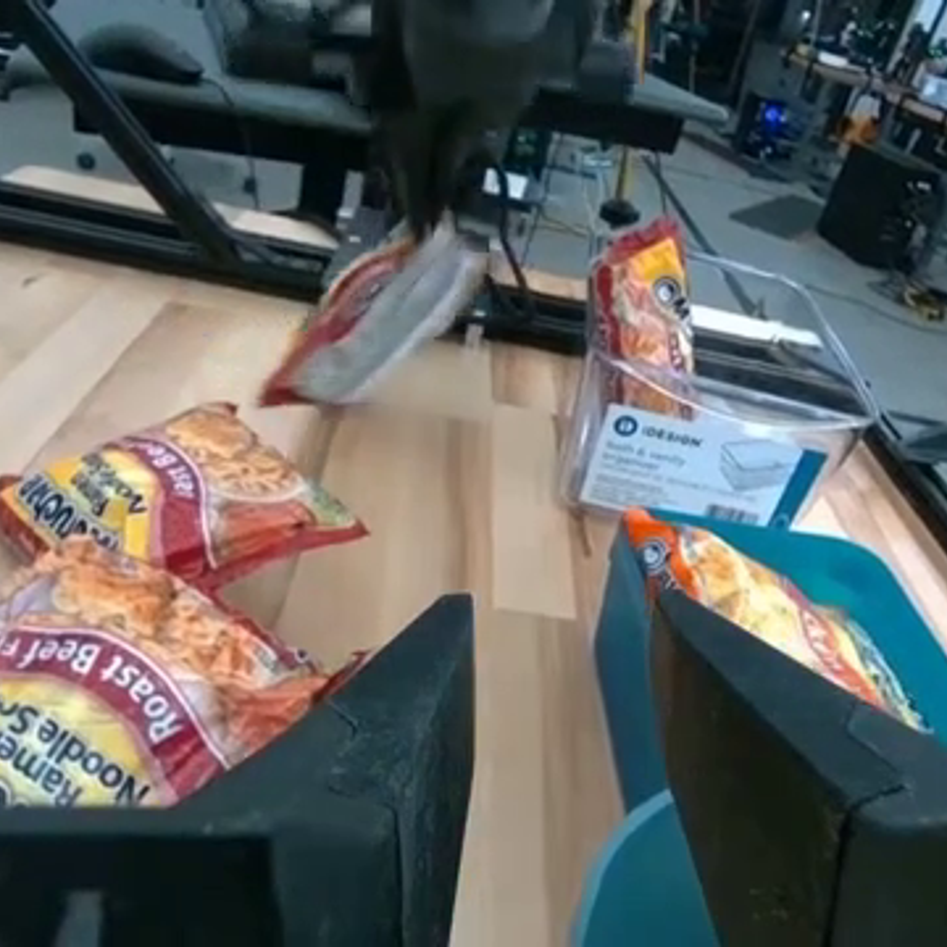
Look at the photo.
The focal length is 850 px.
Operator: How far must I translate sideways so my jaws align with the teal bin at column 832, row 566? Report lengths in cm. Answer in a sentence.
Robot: In the left-right direction, the teal bin at column 832, row 566 is displaced from the claw by 14.2 cm to the right.
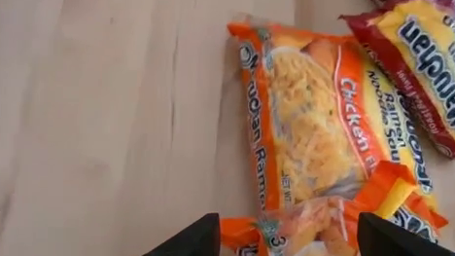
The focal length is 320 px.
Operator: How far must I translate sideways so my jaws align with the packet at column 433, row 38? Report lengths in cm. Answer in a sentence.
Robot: In the left-right direction, the packet at column 433, row 38 is displaced from the claw by 8.7 cm to the right.
